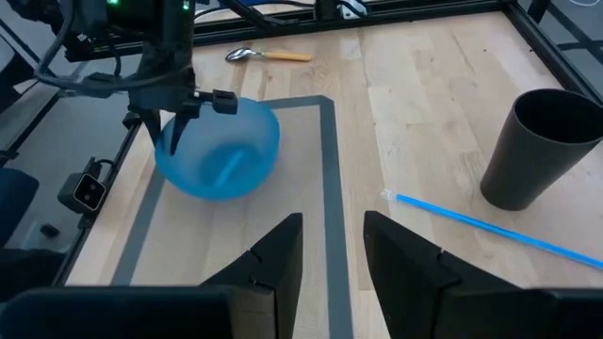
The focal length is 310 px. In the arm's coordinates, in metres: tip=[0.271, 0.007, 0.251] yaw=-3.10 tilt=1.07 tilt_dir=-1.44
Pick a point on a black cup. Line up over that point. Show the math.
Black cup: pixel (537, 151)
Where the gripper would land: below the picture
Error right in the picture ≈ 0.188 m
Error up in the picture ≈ 0.140 m
Picture right, in the arm's axes = (cos(yaw), sin(yaw)) = (cos(-3.10), sin(-3.10)) = (-0.999, -0.042)
Picture up, in the arm's axes = (-sin(yaw), cos(yaw)) = (0.042, -0.999)
Move = error right × picture right + error up × picture up = 0.188 × (-0.999, -0.042) + 0.140 × (0.042, -0.999) = (-0.182, -0.148) m
New position = tip + move = (0.271, 0.007) + (-0.182, -0.148) = (0.089, -0.141) m
Length of the move = √((-0.182)² + (-0.148)²) = 0.235 m
Lined up before moving (within 0.02 m)? 0.235 ≥ 0.02, so no
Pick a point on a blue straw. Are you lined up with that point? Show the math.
Blue straw: pixel (560, 250)
Where the gripper would land: below the picture
Error right in the picture ≈ 0.233 m
Error up in the picture ≈ 0.091 m
Picture right, in the arm's axes = (cos(yaw), sin(yaw)) = (cos(-3.10), sin(-3.10)) = (-0.999, -0.042)
Picture up, in the arm's axes = (-sin(yaw), cos(yaw)) = (0.042, -0.999)
Move = error right × picture right + error up × picture up = 0.233 × (-0.999, -0.042) + 0.091 × (0.042, -0.999) = (-0.229, -0.101) m
New position = tip + move = (0.271, 0.007) + (-0.229, -0.101) = (0.042, -0.094) m
Length of the move = √((-0.229)² + (-0.101)²) = 0.250 m
Lined up (within 0.02 m)? 0.250 ≥ 0.02, so no
